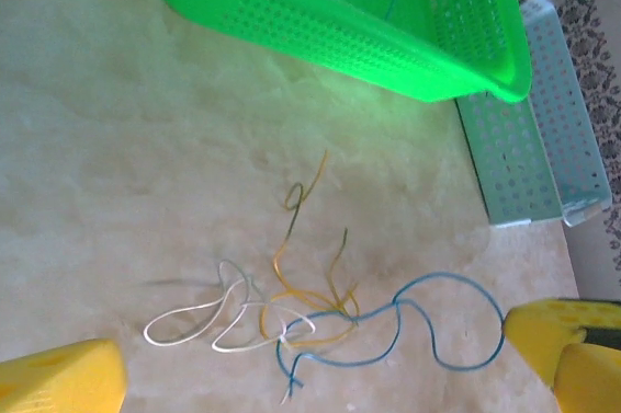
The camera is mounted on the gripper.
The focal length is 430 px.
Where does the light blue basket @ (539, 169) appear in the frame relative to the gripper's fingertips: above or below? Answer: Above
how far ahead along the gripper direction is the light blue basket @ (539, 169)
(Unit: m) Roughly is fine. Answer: 0.35 m
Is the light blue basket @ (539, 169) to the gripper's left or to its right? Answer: Right
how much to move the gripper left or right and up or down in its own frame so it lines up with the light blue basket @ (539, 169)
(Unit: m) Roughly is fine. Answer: Right by 0.21 m; down by 0.09 m
